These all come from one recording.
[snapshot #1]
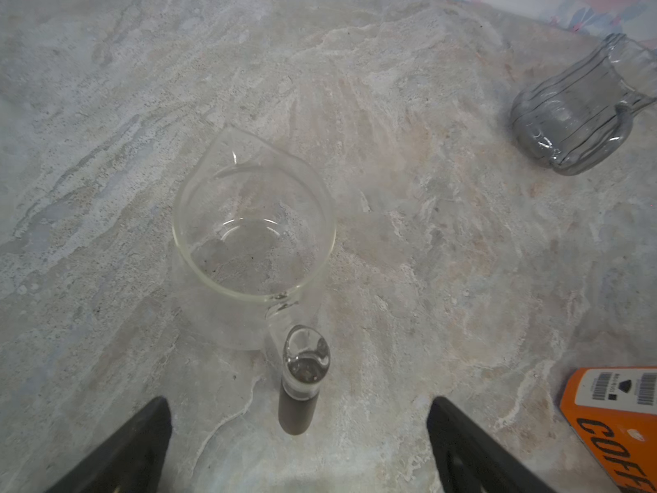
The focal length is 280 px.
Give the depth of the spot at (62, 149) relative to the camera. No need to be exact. about 21 cm
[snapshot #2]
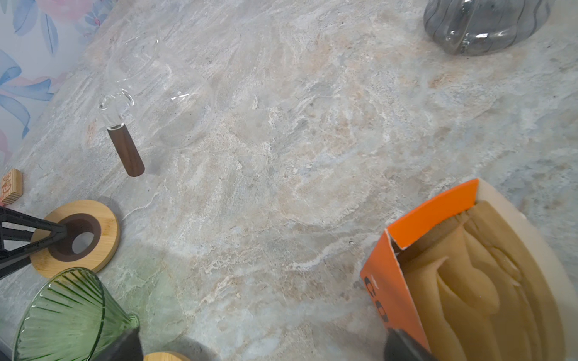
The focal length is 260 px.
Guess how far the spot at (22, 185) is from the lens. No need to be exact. about 43 cm
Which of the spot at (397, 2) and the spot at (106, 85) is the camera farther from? the spot at (106, 85)
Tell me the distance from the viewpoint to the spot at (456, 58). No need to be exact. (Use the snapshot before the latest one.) about 39 cm
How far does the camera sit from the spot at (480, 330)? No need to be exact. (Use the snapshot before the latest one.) about 27 cm
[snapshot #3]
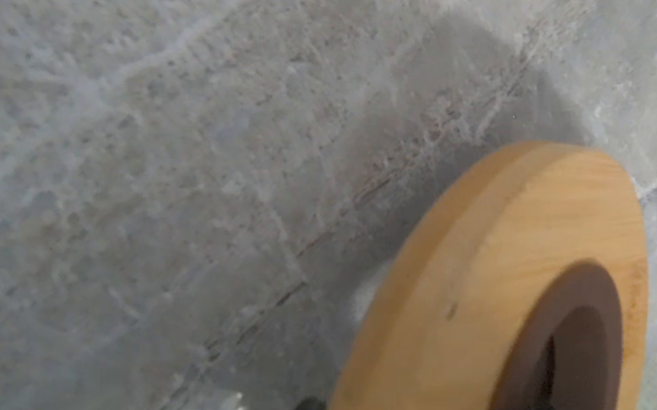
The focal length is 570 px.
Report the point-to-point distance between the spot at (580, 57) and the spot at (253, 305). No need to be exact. about 9 cm
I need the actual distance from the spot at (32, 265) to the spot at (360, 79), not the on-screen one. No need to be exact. about 6 cm
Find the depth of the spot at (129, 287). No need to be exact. about 11 cm
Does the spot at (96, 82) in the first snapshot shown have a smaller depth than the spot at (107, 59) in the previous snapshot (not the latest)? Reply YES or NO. YES
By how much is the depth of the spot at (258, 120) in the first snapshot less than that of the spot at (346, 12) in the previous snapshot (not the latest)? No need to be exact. 12 cm
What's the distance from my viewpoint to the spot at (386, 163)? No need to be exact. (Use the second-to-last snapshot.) about 28 cm
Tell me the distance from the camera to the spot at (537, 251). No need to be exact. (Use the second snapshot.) about 13 cm
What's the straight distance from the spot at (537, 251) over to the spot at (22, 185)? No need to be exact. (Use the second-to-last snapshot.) about 67 cm
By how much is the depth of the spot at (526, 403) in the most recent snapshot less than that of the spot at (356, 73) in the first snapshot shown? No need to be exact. 24 cm
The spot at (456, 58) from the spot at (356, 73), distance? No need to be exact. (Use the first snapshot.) about 15 cm
